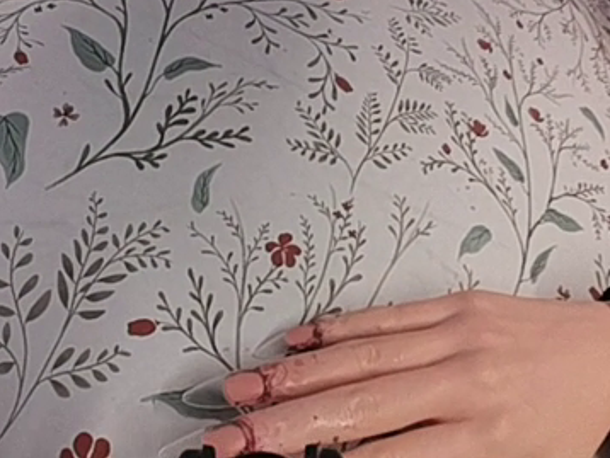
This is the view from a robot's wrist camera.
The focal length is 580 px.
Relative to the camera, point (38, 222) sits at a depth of 7.4 in.
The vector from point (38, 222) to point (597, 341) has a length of 8.4 in.
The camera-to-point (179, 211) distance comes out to 8.4 in.
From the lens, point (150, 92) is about 9.2 in away.
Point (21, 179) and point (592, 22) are 18.0 in apart.
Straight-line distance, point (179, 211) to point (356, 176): 3.2 in.
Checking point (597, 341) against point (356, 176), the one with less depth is point (597, 341).
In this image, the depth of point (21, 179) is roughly 7.6 in.
